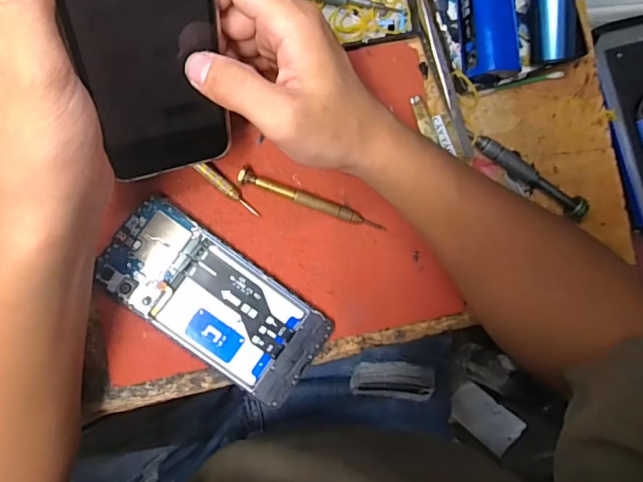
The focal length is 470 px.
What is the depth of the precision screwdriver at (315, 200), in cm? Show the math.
Edges: (237, 175), (383, 227)
Actual size parallel to the image plane ≈ 11.0 cm
Apparent size = √((383 − 237)² + (227 − 175)²) = 155 px
Distance = focal length × actual size / apparent size = 470 × 11.0 / 155 = 33.4 cm
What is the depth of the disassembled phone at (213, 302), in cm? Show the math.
Edges: (117, 231), (305, 369)
Actual size parallel to the image plane ≈ 15.9 cm
Apparent size = √((305 − 117)² + (369 − 231)²) = 233 px
Distance = focal length × actual size / apparent size = 470 × 15.9 / 233 = 32.1 cm
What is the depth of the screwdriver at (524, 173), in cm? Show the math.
Edges: (473, 138), (586, 215)
Actual size parallel to the image plane ≈ 10.2 cm
Apparent size = √((586 − 473)² + (215 − 138)²) = 137 px
Distance = focal length × actual size / apparent size = 470 × 10.2 / 137 = 35.0 cm
